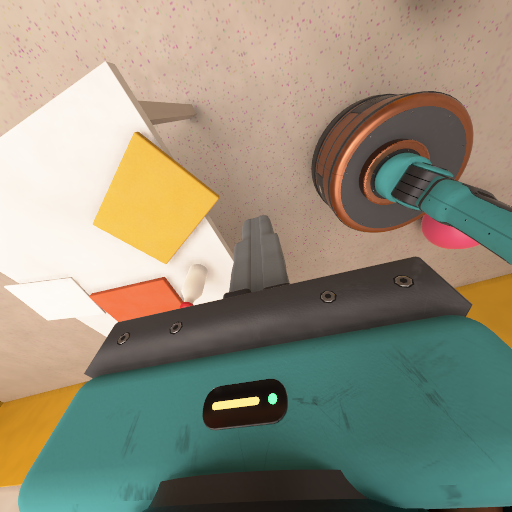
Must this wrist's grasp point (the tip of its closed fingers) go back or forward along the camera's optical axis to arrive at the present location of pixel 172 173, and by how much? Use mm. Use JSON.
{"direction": "forward", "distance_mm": 357}

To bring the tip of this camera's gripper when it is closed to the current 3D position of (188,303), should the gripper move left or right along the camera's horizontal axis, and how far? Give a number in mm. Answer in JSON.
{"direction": "left", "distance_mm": 205}

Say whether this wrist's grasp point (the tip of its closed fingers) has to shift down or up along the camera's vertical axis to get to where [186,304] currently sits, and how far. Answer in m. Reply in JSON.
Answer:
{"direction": "down", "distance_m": 0.166}

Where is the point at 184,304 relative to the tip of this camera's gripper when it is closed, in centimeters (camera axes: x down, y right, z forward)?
(16.6, -21.5, 43.6)

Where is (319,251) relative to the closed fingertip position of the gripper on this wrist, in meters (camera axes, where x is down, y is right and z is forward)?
(-0.017, 0.534, 1.511)

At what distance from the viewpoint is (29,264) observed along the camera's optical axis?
703 mm

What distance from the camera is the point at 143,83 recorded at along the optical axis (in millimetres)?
1003

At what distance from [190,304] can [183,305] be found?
0.02 m

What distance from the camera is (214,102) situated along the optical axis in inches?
41.51

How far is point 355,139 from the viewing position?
794mm

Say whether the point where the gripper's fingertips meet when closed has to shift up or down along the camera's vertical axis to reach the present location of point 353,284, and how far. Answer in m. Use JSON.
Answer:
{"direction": "down", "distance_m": 0.030}

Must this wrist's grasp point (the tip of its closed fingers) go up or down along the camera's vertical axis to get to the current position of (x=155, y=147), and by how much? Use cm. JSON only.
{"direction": "up", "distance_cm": 24.2}

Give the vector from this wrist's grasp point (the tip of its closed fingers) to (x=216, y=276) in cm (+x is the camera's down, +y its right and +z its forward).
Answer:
(10.0, -15.4, 60.5)

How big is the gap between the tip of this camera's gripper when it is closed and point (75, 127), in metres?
0.60

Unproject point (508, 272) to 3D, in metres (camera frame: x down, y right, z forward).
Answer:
(0.156, 2.382, 1.857)

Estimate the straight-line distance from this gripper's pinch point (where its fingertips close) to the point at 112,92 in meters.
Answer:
0.54

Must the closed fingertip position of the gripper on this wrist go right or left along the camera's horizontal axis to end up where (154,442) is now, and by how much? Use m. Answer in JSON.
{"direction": "left", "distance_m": 0.024}

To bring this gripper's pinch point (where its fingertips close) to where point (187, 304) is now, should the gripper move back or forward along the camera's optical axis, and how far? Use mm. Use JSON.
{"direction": "forward", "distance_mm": 437}
